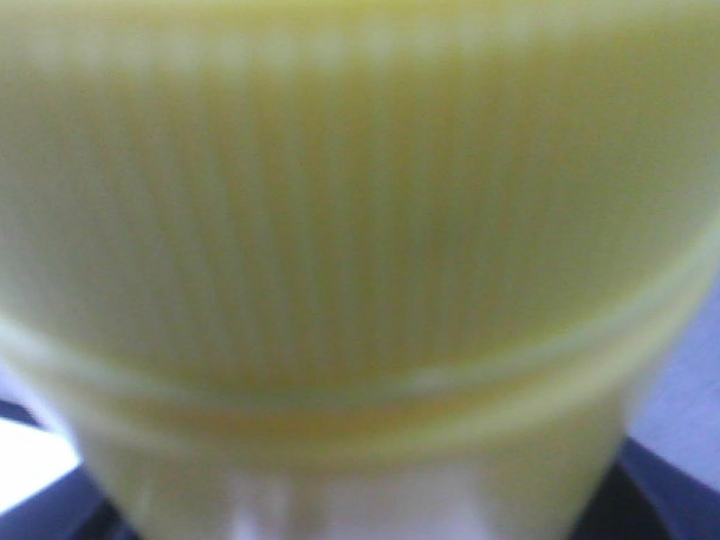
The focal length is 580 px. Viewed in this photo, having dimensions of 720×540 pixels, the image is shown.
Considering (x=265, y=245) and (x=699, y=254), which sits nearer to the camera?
(x=265, y=245)

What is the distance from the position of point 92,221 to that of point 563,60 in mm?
61

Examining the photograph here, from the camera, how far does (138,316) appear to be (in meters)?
0.07

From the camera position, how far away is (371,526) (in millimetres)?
76

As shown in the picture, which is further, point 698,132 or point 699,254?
point 699,254

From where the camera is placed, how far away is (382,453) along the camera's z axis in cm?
8.8

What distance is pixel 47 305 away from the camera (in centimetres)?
7.8

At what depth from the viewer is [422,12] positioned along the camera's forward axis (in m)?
0.07

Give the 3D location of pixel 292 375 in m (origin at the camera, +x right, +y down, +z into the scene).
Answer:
(-0.009, 0.013, 0.074)

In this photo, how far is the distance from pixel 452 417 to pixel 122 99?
0.06 m

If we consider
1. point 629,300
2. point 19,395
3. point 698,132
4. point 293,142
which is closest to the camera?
point 293,142

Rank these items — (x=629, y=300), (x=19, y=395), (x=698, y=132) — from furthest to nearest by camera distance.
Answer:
1. (x=19, y=395)
2. (x=629, y=300)
3. (x=698, y=132)

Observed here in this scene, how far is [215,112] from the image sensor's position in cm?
6.7

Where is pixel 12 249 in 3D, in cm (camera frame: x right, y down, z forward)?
(-4.5, -0.3, 7.5)

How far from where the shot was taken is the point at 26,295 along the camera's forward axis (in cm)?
7.8

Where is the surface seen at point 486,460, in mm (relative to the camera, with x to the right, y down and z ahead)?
(18, 27, 84)

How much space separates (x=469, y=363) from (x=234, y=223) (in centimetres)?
3.8

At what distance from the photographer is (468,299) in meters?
0.08

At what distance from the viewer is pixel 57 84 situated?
69 millimetres

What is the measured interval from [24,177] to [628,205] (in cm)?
8.4

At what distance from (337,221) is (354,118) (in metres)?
0.01

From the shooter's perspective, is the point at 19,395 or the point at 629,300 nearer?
the point at 629,300

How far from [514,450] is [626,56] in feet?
0.17
